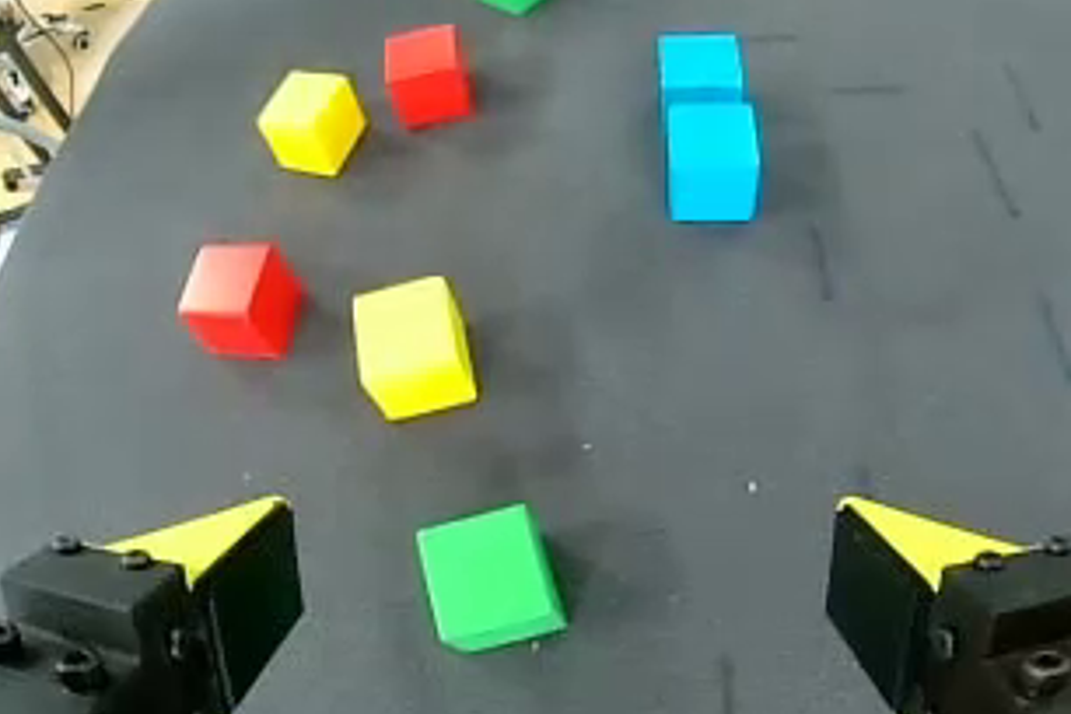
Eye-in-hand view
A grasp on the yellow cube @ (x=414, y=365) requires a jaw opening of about 3.3 cm.
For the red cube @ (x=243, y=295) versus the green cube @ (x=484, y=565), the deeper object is the red cube.
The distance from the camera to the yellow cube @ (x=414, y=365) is 20.8 cm.
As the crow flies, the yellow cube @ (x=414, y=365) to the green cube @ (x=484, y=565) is 6.3 cm.
